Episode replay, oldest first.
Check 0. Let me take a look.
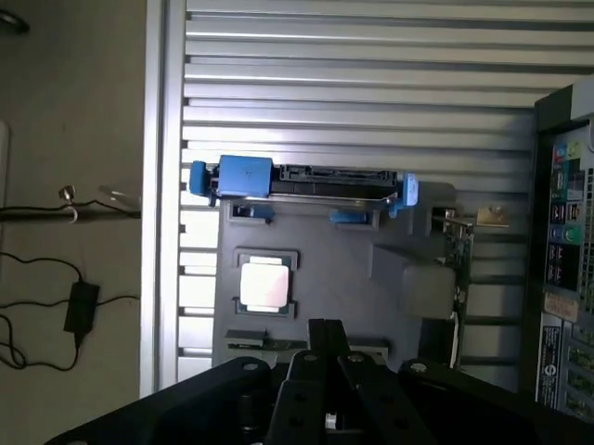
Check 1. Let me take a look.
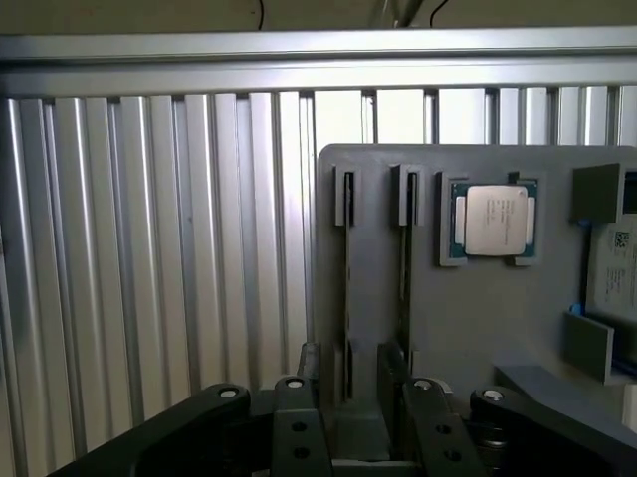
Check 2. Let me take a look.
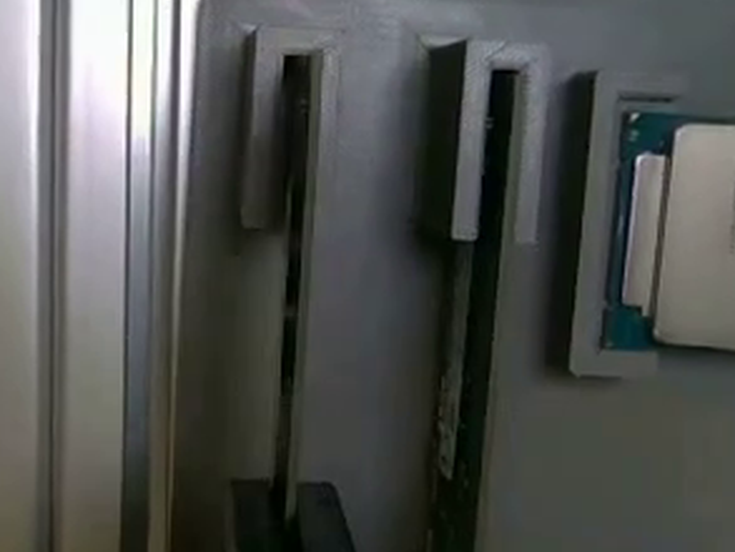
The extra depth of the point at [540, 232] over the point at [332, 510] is 60 mm.
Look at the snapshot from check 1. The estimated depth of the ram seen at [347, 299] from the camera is 245 mm.
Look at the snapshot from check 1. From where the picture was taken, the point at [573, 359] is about 247 mm away.
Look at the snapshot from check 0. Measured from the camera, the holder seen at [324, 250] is 338 mm away.
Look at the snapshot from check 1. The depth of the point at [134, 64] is 243 mm.
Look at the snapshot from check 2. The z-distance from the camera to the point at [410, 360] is 200 mm.
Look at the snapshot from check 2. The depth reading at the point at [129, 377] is 197 mm.
